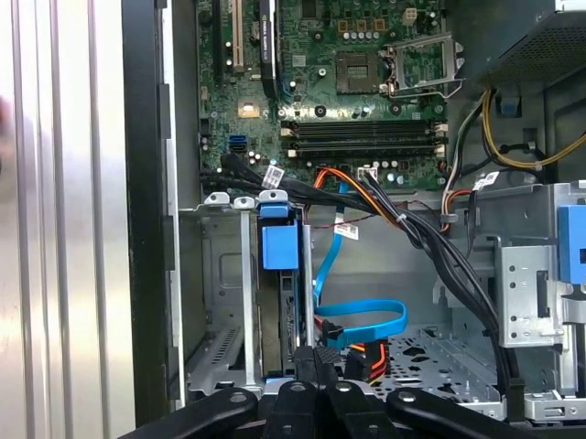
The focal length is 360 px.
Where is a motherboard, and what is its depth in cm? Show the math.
Position in the image: (314, 84)
Edge pixels: (200, 95), (449, 95)
Apparent size = 449 − 200 = 249 px
Physical size ≈ 24.1 cm
Depth = focal length × physical size / apparent size = 360 × 24.1 / 249 = 34.8 cm
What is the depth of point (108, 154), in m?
0.378
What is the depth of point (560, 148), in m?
0.350
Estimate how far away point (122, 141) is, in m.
0.378
